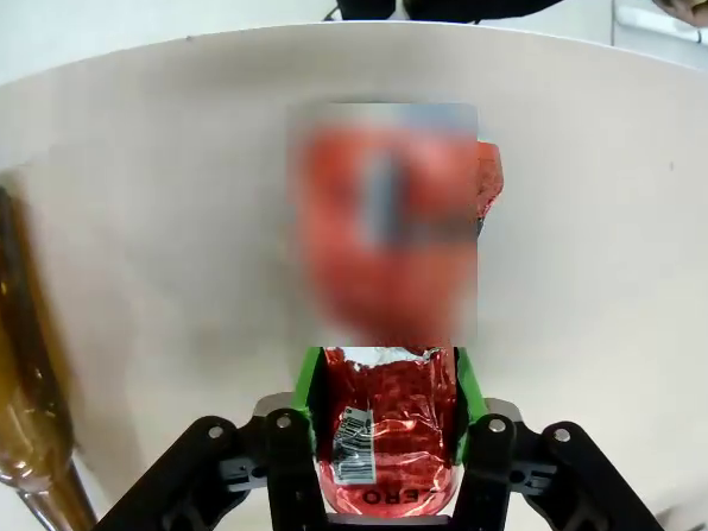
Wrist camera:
(1) Tell me if the red can at column 386, row 421 is nearer to the camera than 20 cm. Answer in JSON.
Solution: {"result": true}
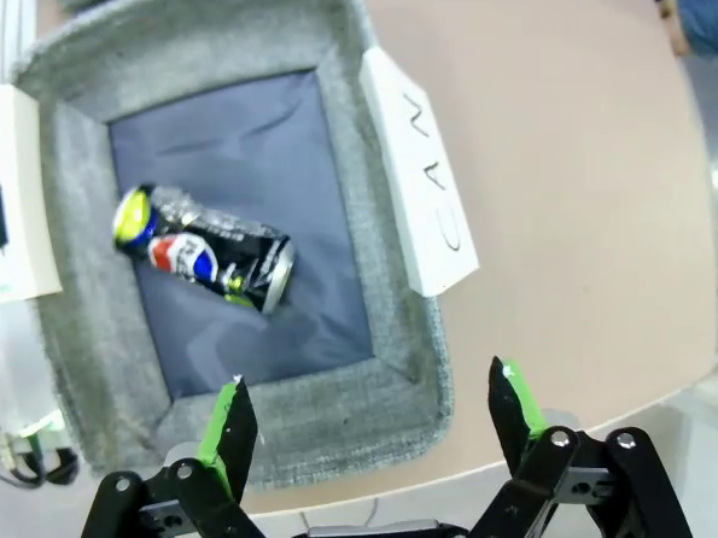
(2) Tell me if the point at column 466, row 39 is nearer to the camera than 50 cm. Answer in JSON.
Solution: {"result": true}
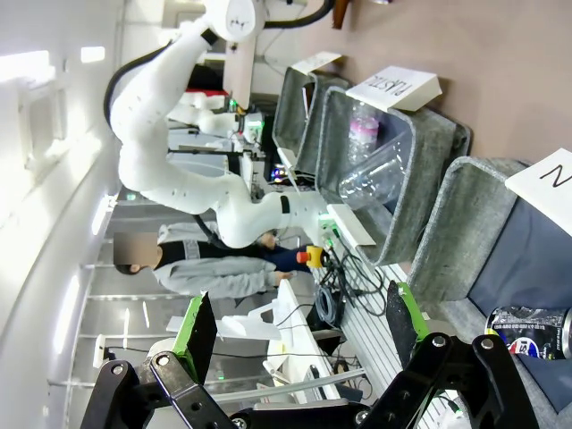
(3) Tell me if the CAN basket at column 451, row 234 is nearer to the camera than 70 cm. Answer in JSON.
Solution: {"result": true}
